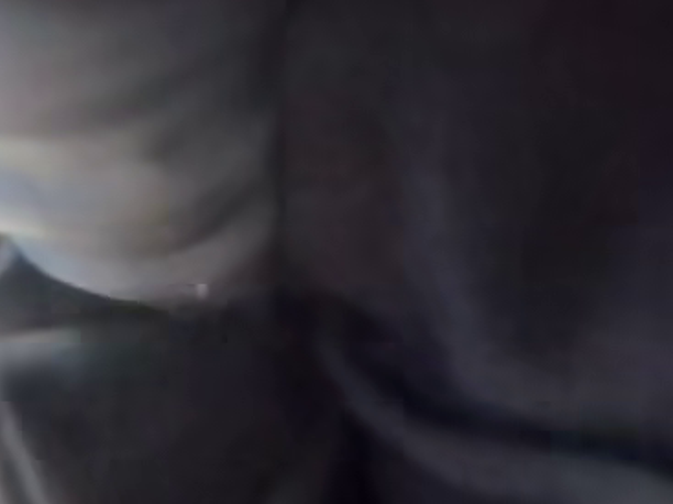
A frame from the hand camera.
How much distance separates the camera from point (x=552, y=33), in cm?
In camera coordinates, point (x=552, y=33) has a depth of 7.3 cm.
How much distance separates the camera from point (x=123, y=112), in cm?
In camera coordinates, point (x=123, y=112) has a depth of 8.5 cm.
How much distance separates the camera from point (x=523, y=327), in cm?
In camera coordinates, point (x=523, y=327) has a depth of 8.1 cm.
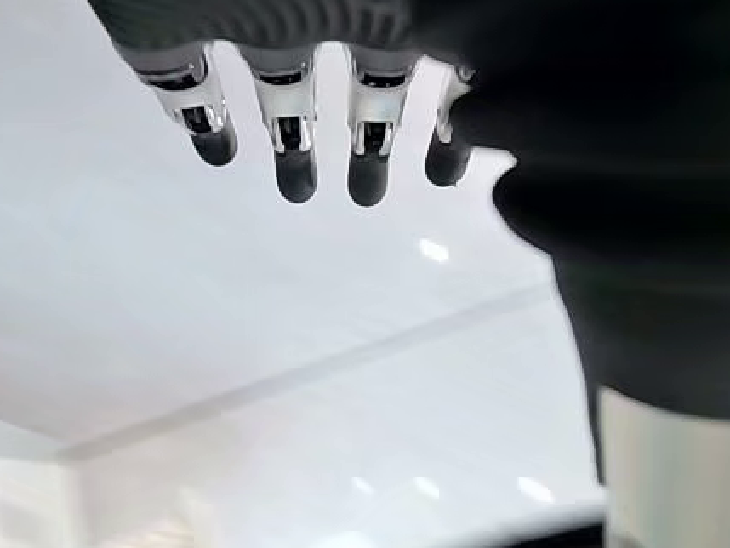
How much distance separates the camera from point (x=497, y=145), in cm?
In camera coordinates, point (x=497, y=145) has a depth of 7.7 cm.
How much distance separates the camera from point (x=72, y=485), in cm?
In camera coordinates, point (x=72, y=485) has a depth of 71.2 cm.
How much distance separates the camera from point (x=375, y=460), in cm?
In camera coordinates, point (x=375, y=460) has a depth of 88.8 cm.
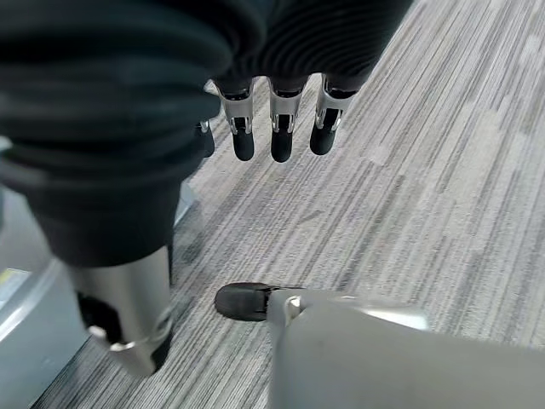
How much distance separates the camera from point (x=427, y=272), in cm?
In camera coordinates, point (x=427, y=272) has a depth of 50.6 cm.
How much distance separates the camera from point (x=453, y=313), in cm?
In camera coordinates, point (x=453, y=313) has a depth of 48.3 cm.
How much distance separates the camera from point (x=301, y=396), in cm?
In camera coordinates, point (x=301, y=396) has a depth of 7.6 cm.
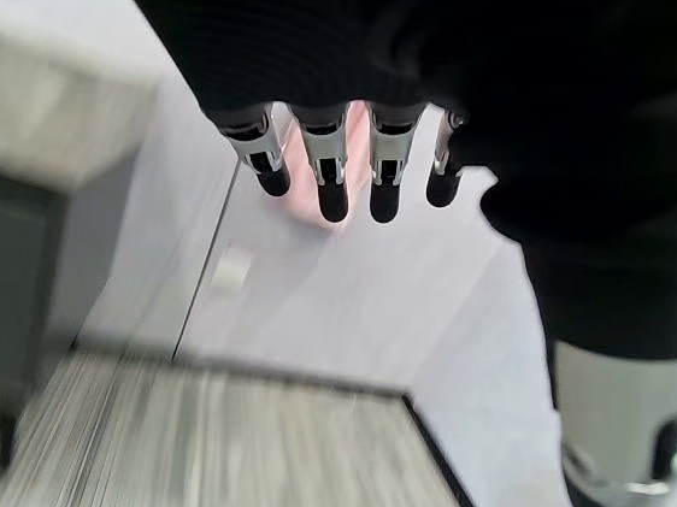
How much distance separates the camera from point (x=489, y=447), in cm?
In camera coordinates, point (x=489, y=447) has a depth of 91.2 cm.
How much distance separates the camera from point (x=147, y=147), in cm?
In camera coordinates, point (x=147, y=147) has a depth of 81.6 cm.
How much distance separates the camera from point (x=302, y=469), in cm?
In camera coordinates, point (x=302, y=469) has a depth of 89.8 cm.
